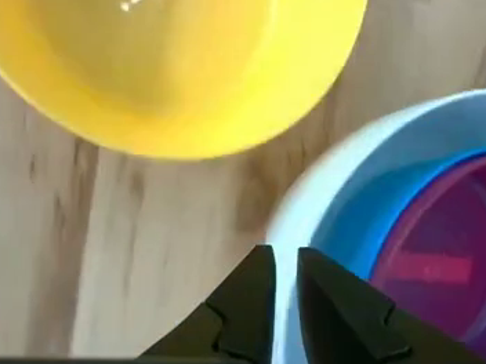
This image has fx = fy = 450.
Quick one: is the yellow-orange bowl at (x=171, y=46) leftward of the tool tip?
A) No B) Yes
B)
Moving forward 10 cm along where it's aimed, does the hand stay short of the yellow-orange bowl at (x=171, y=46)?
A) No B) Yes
A)
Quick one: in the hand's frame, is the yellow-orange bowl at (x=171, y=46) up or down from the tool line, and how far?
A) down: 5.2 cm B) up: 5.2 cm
B)
